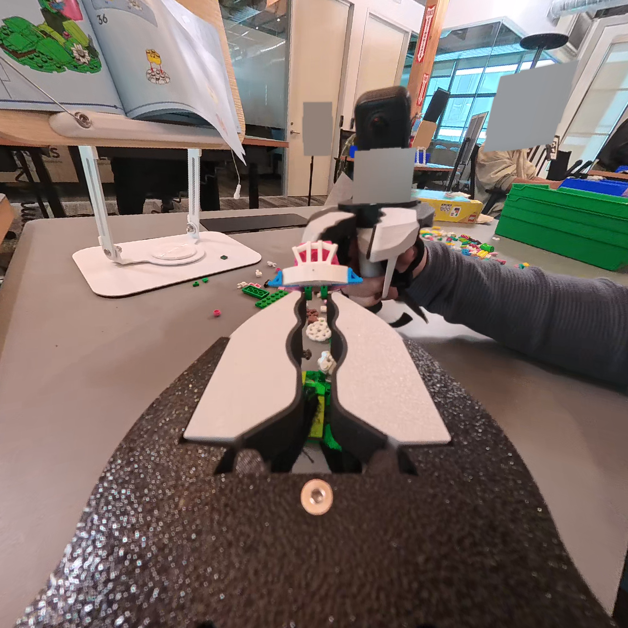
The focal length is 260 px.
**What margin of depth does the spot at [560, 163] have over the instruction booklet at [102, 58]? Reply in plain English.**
Something like 3220 mm.

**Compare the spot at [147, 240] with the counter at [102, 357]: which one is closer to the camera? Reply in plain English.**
The counter at [102, 357] sits closer.

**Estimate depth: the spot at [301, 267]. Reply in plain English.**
That's 125 mm.

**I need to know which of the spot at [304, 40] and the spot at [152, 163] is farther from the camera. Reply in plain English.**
The spot at [304, 40], by depth.

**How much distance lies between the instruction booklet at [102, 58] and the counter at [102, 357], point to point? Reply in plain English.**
276 mm or so.

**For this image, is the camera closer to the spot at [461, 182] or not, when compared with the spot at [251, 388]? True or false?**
false

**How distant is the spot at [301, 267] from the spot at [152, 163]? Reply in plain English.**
Just about 1907 mm.

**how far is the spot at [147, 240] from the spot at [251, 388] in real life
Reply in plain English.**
Approximately 463 mm.

